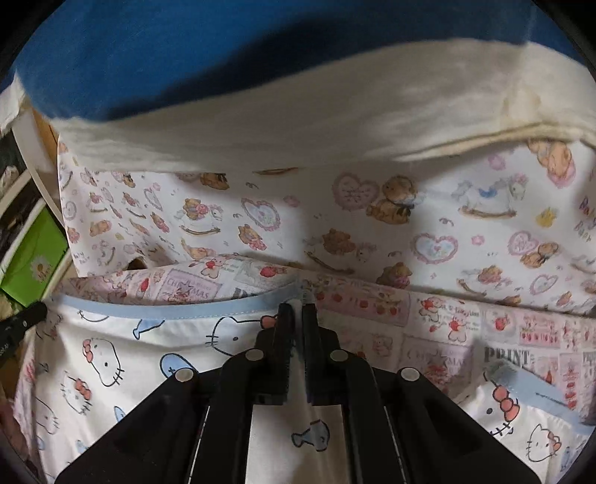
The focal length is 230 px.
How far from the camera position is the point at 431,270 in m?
0.154

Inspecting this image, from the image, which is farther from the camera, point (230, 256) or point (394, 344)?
point (230, 256)

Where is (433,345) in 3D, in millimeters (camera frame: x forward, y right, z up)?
(112, 82, -57)

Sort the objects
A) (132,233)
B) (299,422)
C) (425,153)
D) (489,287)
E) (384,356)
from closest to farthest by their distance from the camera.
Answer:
(425,153)
(299,422)
(384,356)
(489,287)
(132,233)

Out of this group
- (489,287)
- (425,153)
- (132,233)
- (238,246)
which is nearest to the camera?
(425,153)

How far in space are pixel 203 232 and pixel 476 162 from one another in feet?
0.726

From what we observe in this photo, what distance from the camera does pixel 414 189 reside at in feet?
0.376

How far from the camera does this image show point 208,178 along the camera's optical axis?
0.160 m

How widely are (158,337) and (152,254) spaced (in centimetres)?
27.6

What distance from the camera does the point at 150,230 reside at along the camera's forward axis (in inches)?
10.28

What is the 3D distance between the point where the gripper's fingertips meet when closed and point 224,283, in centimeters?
5.8

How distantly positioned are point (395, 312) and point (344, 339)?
0.036m

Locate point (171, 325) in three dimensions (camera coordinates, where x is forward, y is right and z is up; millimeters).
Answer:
(127, -83, -49)

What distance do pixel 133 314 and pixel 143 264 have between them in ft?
1.060

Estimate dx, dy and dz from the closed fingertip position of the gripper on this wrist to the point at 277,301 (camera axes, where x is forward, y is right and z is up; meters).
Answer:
(0.008, -0.014, 0.005)

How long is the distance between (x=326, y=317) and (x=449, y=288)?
0.113 meters

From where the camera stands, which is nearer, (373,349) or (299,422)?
(299,422)

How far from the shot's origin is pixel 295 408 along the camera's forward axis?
0.091m

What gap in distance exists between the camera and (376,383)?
2.51 inches

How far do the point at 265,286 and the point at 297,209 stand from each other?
0.180ft

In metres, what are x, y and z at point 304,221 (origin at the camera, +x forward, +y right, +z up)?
(0.156, 0.005, 0.020)

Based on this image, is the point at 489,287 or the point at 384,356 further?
the point at 489,287

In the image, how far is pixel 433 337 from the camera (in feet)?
0.377

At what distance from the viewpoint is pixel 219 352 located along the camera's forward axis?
0.384ft

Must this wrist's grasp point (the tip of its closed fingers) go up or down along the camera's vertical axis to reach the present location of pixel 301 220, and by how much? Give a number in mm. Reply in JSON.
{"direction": "up", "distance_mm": 57}

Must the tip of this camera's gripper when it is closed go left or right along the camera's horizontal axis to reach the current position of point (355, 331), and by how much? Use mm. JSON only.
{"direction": "right", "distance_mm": 32}

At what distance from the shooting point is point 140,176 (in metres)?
0.178
